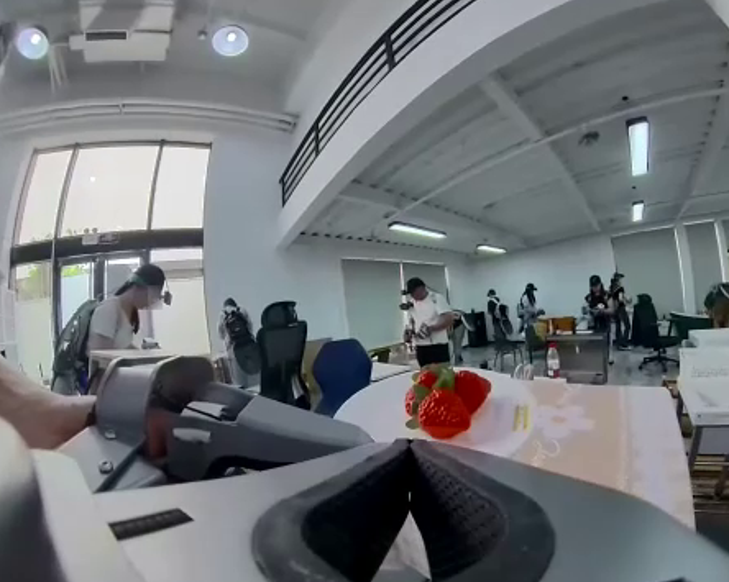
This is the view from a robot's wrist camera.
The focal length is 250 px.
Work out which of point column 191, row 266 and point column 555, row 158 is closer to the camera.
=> point column 555, row 158
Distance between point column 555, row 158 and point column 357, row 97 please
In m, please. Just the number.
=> 2.20
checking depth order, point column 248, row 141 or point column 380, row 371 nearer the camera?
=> point column 380, row 371
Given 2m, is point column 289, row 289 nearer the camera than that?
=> No
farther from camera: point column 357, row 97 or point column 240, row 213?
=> point column 240, row 213
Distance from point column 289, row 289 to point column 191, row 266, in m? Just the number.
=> 1.75
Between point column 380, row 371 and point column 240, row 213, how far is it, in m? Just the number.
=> 3.61
